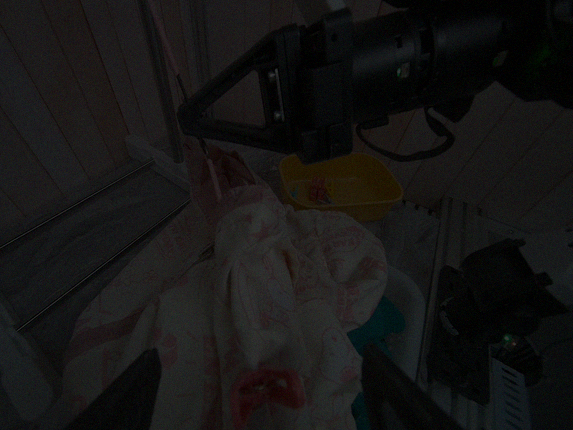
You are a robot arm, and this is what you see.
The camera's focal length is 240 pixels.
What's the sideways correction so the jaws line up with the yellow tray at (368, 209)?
21.2 centimeters to the right
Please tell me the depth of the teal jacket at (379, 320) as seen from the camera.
25.1 centimeters
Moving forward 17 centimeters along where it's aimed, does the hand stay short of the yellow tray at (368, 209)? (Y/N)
Y
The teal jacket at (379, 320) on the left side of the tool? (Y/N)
N
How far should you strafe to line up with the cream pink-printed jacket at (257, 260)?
0.2 centimeters to the left
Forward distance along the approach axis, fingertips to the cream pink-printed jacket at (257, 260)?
7.2 centimeters
